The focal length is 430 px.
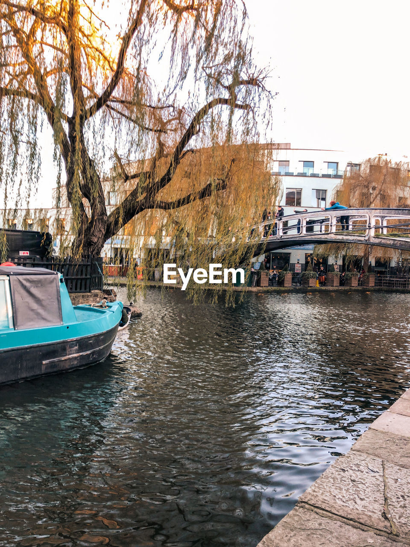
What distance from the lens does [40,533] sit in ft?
10.8

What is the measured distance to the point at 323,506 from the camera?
2852mm

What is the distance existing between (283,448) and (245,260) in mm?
11785

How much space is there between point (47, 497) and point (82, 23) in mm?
8748

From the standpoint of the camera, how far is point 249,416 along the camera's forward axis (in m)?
5.86

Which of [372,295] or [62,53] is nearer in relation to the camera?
[62,53]

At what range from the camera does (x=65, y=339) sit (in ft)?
24.5

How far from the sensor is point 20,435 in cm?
505

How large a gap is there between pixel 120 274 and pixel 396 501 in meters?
24.7

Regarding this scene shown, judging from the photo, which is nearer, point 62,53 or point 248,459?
point 248,459

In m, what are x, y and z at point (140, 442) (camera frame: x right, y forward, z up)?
(-0.75, 4.94, -1.96)

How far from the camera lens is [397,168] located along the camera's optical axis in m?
33.8

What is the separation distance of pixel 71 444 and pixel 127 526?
1738 millimetres

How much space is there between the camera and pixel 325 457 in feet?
15.3

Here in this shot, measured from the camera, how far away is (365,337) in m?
12.3

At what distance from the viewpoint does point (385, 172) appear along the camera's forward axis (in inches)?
1319

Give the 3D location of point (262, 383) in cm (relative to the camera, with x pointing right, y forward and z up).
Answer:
(100, 746, -192)

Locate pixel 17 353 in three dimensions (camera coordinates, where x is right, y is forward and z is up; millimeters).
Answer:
(-2943, 6695, -1249)

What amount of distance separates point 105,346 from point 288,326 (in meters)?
7.13

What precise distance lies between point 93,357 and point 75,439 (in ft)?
10.5

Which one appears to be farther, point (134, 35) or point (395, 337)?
point (395, 337)

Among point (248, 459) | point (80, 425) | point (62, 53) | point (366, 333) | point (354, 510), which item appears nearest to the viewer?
point (354, 510)

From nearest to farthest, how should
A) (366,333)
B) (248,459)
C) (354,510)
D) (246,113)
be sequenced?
(354,510)
(248,459)
(246,113)
(366,333)
